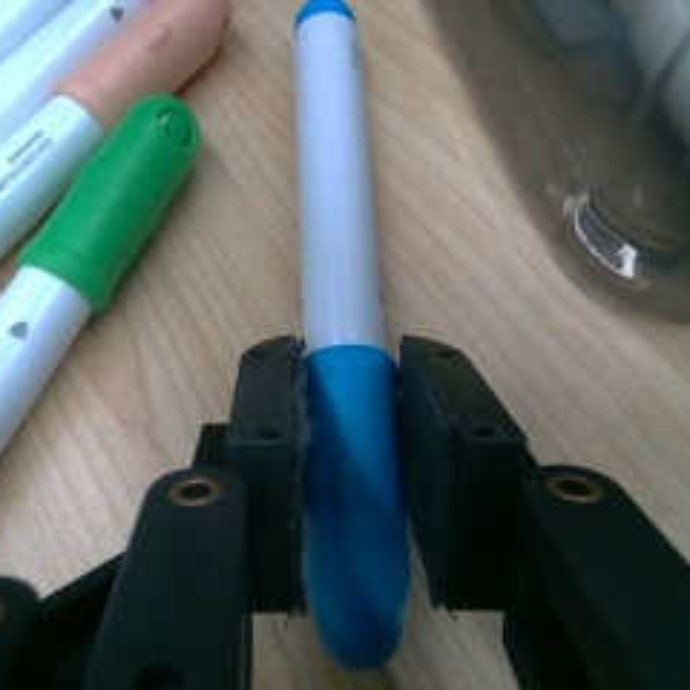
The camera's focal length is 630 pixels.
[request] distance from camera to the green-capped marker seen at <107, 202>?
A) 3 centimeters
B) 1 centimeter
C) 6 centimeters
D) 12 centimeters
[reply] D
[request] 3 centimeters wide hole, the green-capped marker seen at <107, 202> pass or not
A) No
B) Yes
[reply] B
[request] Roughly how far is the light blue marker seen at <340, 245> from the green-capped marker seen at <107, 202> in the actual scene?
A) 5 centimeters
B) 2 centimeters
[reply] A
